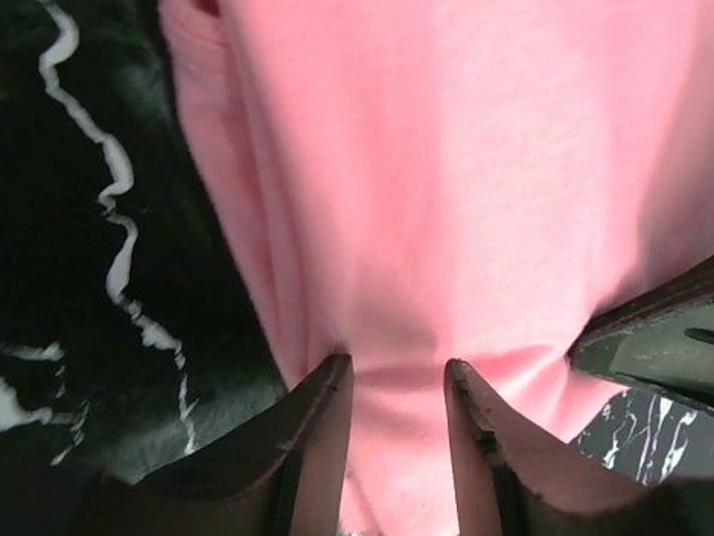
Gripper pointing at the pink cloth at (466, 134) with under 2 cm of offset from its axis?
no
